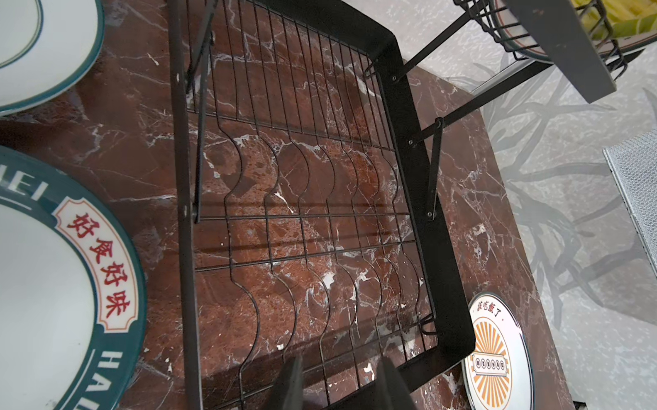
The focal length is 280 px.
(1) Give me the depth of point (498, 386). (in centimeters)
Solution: 41 centimeters
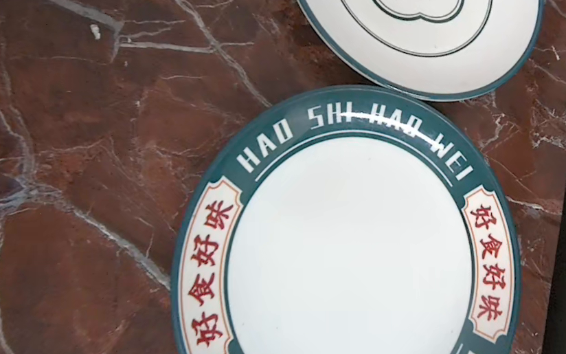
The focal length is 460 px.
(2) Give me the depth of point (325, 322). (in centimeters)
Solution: 27 centimeters
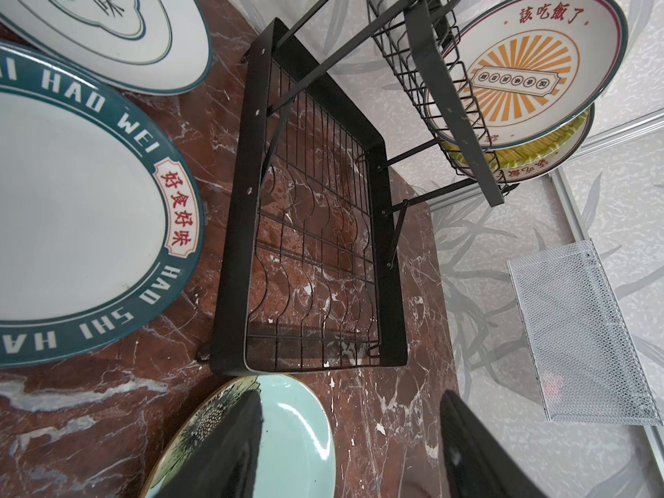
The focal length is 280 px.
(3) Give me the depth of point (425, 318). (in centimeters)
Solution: 68 centimeters
